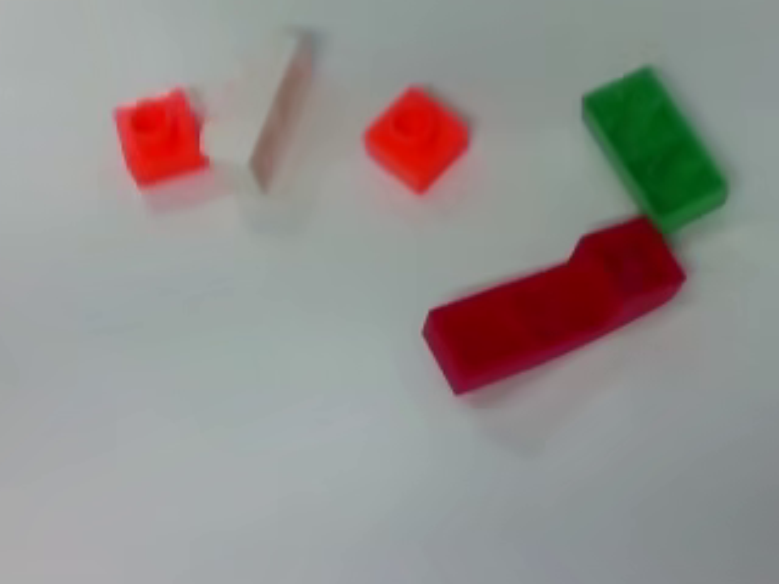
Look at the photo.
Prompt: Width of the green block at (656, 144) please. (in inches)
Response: 0.7 in

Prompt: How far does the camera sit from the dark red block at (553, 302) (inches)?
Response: 10.9 in

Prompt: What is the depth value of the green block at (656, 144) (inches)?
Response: 11.3 in

